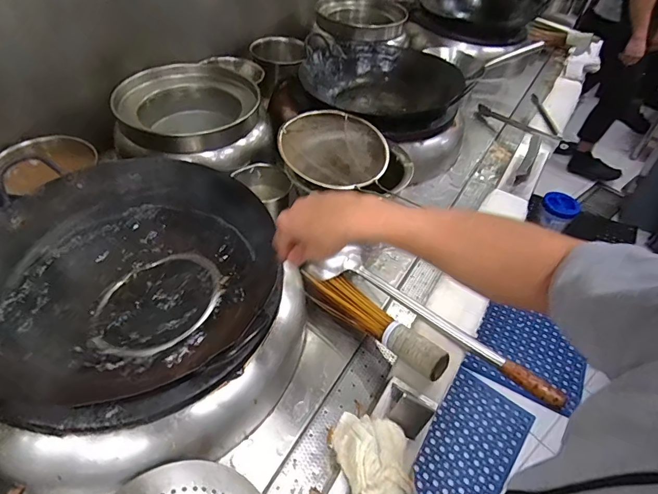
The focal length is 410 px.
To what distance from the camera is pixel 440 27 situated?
4.955 feet

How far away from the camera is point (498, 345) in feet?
2.205

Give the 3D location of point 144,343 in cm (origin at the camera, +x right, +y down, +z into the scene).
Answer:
(-26.2, 13.6, 58.9)

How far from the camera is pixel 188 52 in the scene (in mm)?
1335

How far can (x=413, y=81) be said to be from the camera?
116.4cm

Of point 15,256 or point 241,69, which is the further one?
point 241,69

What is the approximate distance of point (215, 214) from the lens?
2.493 ft

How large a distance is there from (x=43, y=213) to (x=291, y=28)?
4.206 feet

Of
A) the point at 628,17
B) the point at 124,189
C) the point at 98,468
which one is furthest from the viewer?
the point at 628,17

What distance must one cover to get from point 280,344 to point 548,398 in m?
0.440

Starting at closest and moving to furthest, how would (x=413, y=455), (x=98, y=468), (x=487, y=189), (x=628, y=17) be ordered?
1. (x=98, y=468)
2. (x=413, y=455)
3. (x=487, y=189)
4. (x=628, y=17)

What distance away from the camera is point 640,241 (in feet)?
7.318

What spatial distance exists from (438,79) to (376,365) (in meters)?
0.789

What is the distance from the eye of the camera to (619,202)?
2.235m

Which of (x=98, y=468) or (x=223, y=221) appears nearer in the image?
(x=98, y=468)

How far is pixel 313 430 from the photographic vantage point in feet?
2.070

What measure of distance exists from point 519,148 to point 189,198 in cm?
86.2

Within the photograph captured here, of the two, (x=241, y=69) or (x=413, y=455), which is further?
(x=241, y=69)

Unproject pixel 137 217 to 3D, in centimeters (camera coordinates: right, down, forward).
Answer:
(-34.8, -5.3, 75.2)

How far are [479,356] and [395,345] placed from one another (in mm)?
144

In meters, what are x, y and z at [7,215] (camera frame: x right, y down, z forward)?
(-0.497, -0.049, 0.640)

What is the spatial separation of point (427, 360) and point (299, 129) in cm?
56.4

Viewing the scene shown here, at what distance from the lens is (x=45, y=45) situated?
3.081ft
